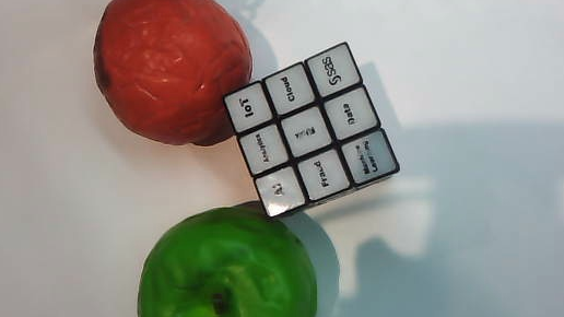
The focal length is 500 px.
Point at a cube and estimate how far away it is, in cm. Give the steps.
Location: (316, 145)
Edges: (245, 160), (373, 106)
Size in the image = √((373 - 245)² + (160 - 106)²) = 139 px
Physical size ≈ 5.6 cm
Depth = focal length · physical size / size in the image = 500 · 5.6 / 139 = 20.1 cm
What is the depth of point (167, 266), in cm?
20.3
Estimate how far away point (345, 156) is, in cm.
19.8
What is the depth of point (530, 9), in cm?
23.7
